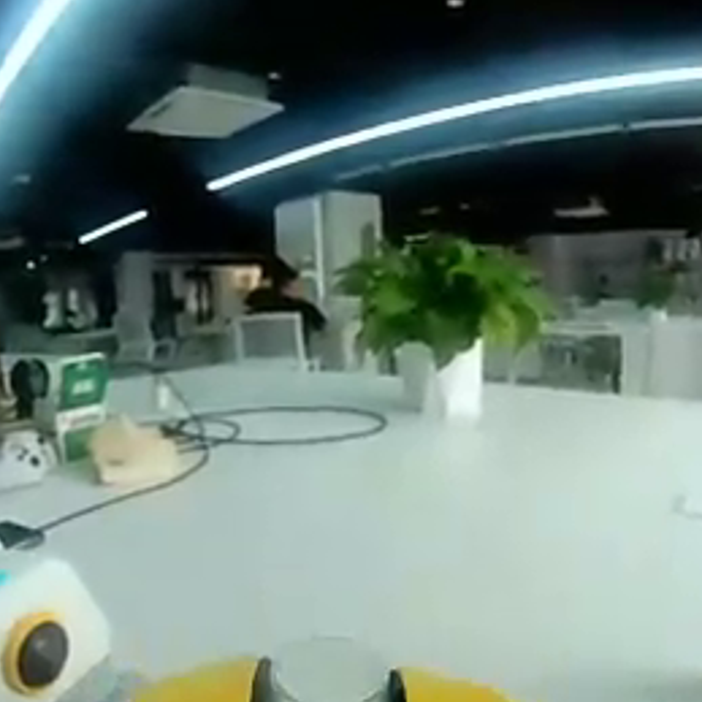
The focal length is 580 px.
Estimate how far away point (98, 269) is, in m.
5.035
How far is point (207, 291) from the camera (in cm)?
521.9
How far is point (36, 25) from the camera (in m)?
2.108
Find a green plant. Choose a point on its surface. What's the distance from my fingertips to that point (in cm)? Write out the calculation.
Where the fingertips would meet: at (390, 626), depth ≈ 12.8 cm
Green plant: at (445, 307), depth ≈ 87.7 cm
Forward = object depth - fingertip depth = 87.7 - 12.8 = 74.9 cm
Right of the fingertips ≈ 14.8 cm
Down from the fingertips ≈ -18.6 cm
Total distance = √(forward² + right² + down²) = √(74.9² + 14.8² + (-18.6)²) = 78.6 cm
